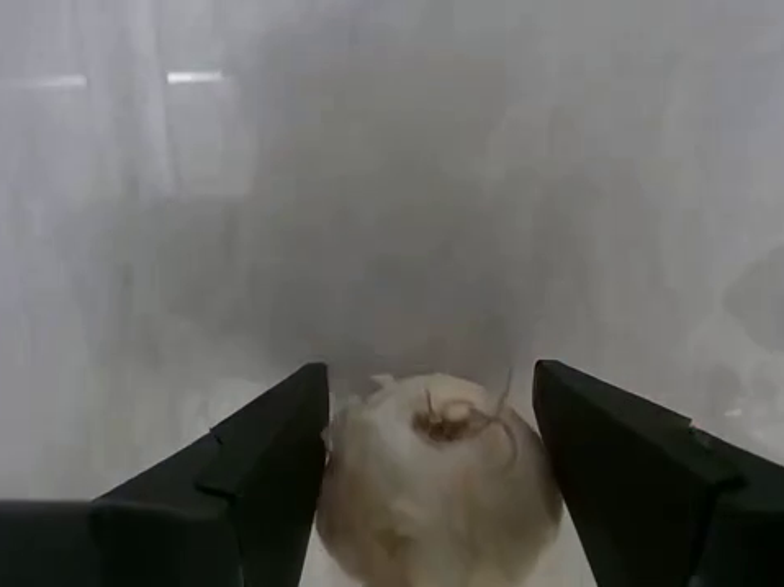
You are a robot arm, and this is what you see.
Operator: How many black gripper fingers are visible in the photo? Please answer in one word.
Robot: Two
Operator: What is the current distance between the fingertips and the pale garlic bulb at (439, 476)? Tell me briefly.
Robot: Right now, the pale garlic bulb at (439, 476) is 0.025 metres from the gripper tips.
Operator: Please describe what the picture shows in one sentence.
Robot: The picture shows a pale, roundish bulb with thin root strands on top, positioned between two black gripper fingers against a smooth grey surface.
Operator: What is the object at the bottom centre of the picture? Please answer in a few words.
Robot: A pale garlic bulb
